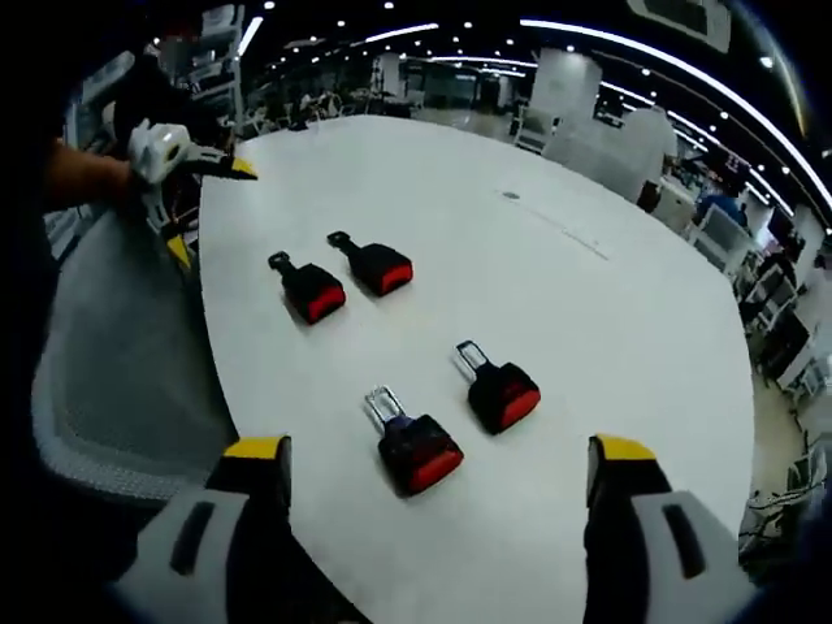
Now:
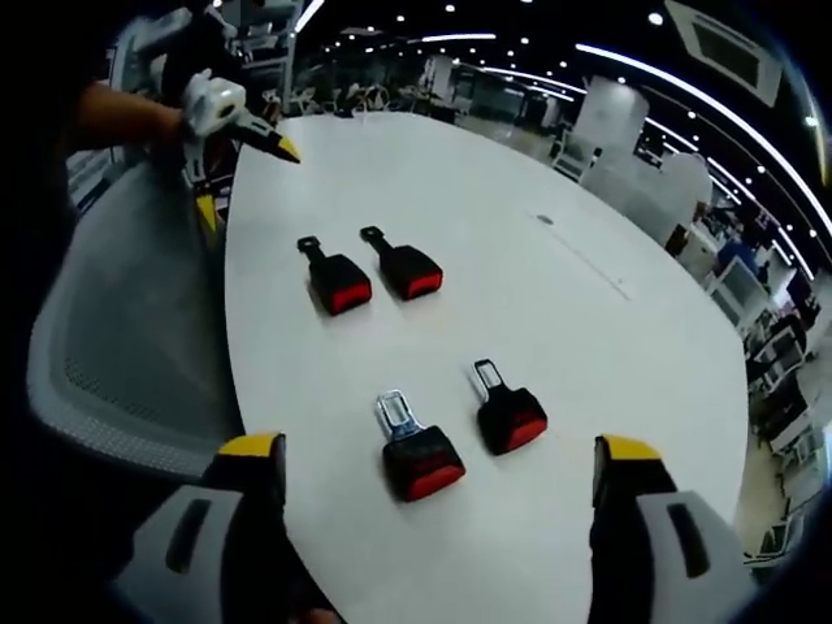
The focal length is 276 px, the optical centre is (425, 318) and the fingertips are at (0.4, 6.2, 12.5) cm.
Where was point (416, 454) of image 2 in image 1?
[412, 445]
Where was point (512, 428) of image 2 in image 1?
[505, 405]
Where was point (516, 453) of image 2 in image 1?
[513, 429]
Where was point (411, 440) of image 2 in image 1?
[404, 432]
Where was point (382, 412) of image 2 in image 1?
[372, 409]
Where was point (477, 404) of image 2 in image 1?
[466, 386]
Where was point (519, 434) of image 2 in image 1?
[512, 410]
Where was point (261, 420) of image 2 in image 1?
[260, 430]
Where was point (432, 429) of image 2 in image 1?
[423, 418]
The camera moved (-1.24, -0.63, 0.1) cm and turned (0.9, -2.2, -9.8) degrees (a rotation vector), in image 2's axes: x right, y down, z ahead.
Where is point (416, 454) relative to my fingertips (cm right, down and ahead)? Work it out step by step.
Same point in image 1: (412, 445)
Lens distortion: too large to triangulate
Estimated depth ≈ 17.4 cm
Right of the camera ≈ -0.6 cm
Down from the camera ≈ 9.4 cm
From the fingertips = (right, down, depth) − fingertips = (-0.6, 9.4, 17.4) − (0.4, 6.2, 12.5) = (-1.0, 3.2, 4.9) cm
Is that point where the fingertips would close? no
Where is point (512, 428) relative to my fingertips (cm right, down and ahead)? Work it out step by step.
Same point in image 1: (505, 405)
Lens distortion: too large to triangulate
Estimated depth ≈ 19.7 cm
Right of the camera ≈ 6.9 cm
Down from the camera ≈ 8.7 cm
From the fingertips = (right, down, depth) − fingertips = (6.9, 8.7, 19.7) − (0.4, 6.2, 12.5) = (6.5, 2.5, 7.2) cm
Is that point where the fingertips would close? no
